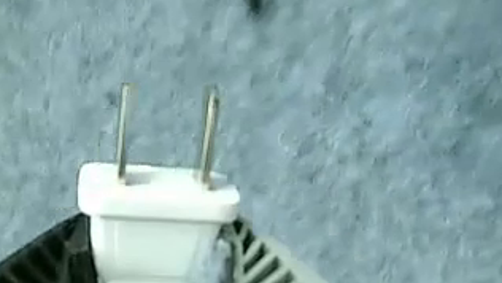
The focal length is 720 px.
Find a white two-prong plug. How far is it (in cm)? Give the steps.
Location: (159, 217)
Edges: (92, 248), (219, 228)
Span in pixels = √((219 − 92)² + (248 − 228)²) = 129 px
Physical span ≈ 2.1 cm
Depth = focal length × physical span ÷ span in pixels = 720 × 2.1 ÷ 129 = 11.7 cm
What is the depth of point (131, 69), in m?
0.22
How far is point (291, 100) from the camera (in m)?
0.21
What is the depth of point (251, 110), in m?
0.21
